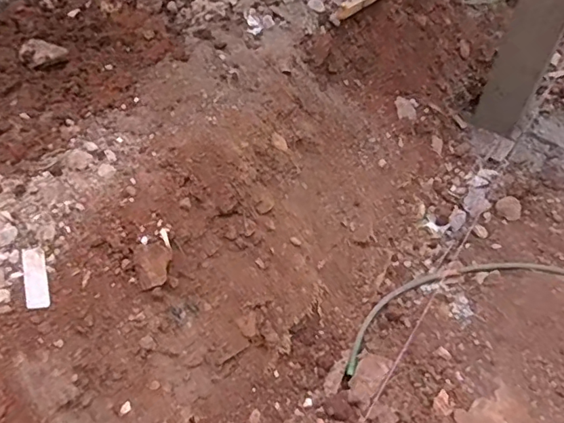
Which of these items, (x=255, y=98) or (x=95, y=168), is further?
(x=255, y=98)

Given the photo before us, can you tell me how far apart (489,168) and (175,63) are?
50.65 inches

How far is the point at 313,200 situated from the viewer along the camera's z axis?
1653mm

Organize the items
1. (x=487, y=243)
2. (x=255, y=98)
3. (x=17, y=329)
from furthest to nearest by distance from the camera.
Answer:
(x=487, y=243)
(x=255, y=98)
(x=17, y=329)

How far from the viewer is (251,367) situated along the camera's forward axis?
1333 millimetres

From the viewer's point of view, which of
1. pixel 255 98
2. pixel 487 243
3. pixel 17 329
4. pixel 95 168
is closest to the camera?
pixel 17 329

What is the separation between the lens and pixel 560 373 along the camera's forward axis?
1409mm

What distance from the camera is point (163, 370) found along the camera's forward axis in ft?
3.90

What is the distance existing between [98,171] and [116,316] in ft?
1.21

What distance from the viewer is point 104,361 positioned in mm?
1095

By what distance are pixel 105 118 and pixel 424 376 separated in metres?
1.18

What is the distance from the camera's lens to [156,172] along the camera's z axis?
48.65 inches

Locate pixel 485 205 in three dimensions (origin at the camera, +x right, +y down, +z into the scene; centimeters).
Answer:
(75.5, -2.4, 184.6)

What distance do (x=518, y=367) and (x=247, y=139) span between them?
3.349ft

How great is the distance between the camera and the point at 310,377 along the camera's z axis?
54.84 inches

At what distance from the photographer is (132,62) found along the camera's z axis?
60.03 inches

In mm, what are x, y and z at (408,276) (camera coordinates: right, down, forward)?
(423, 219, 1651)

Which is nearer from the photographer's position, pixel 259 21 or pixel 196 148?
pixel 196 148

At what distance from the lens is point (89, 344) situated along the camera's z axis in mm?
1066

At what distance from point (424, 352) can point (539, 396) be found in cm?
31.7

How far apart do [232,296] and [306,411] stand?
37.6 centimetres

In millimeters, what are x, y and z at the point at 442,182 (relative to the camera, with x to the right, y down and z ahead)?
(619, -111, 1902)

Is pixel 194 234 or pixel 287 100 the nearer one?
pixel 194 234
